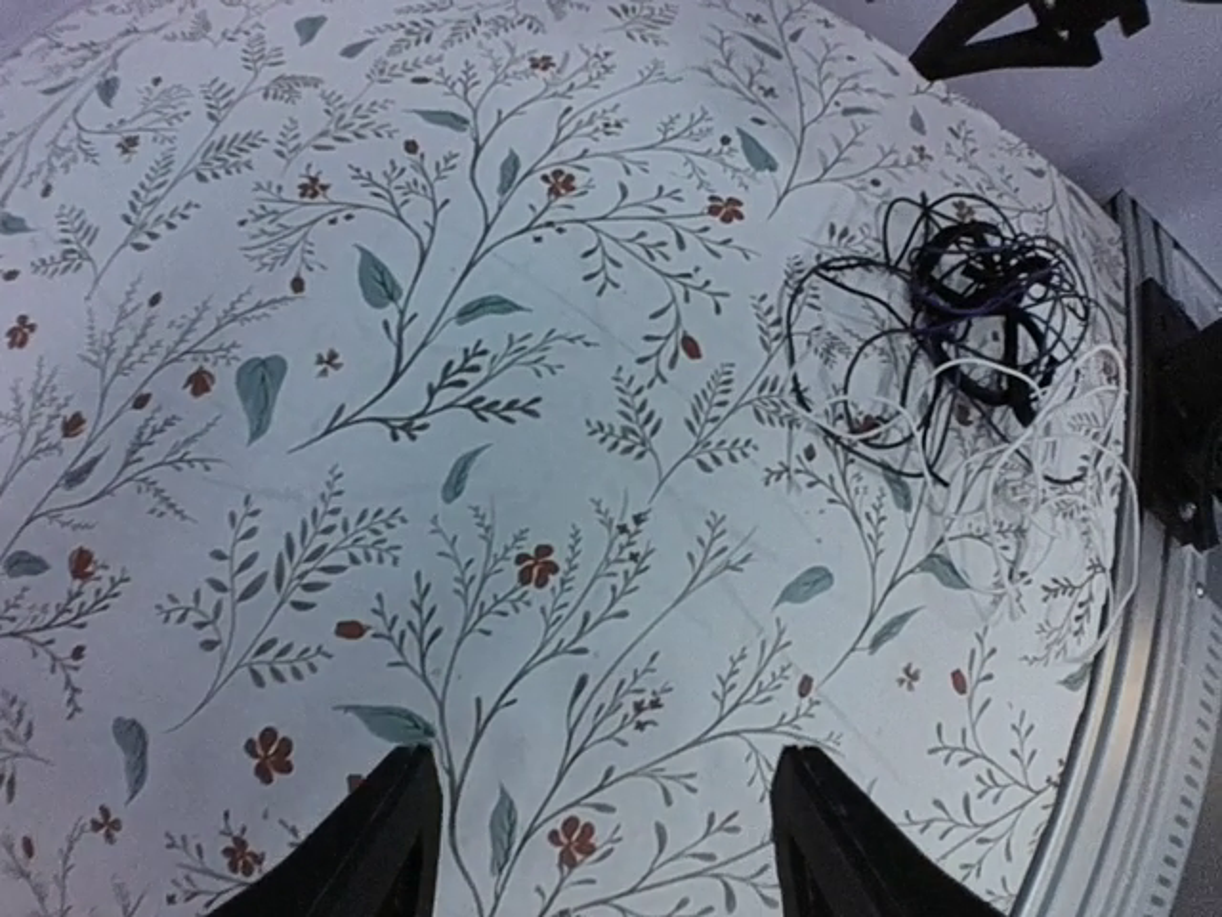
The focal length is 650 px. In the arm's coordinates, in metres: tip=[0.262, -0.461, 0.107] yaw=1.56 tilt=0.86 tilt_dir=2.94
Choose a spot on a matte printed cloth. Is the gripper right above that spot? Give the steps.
Matte printed cloth: at (405, 438)
Where the gripper would land: (540, 743)
Error right in the picture ≈ -0.047 m
Error up in the picture ≈ 0.096 m
Picture right, in the arm's axes = (cos(yaw), sin(yaw)) = (cos(1.56), sin(1.56)) = (0.011, 1.000)
Picture up, in the arm's axes = (-sin(yaw), cos(yaw)) = (-1.000, 0.011)
Move = error right · picture right + error up · picture up = -0.047 · (0.011, 1.000) + 0.096 · (-1.000, 0.011) = (-0.097, -0.046) m
New position = tip + move = (0.262, -0.461) + (-0.097, -0.046) = (0.165, -0.507) m
Length of the move = √((-0.097)² + (-0.046)²) = 0.107 m
Lined up (within 0.02 m)? 0.107 ≥ 0.02, so no
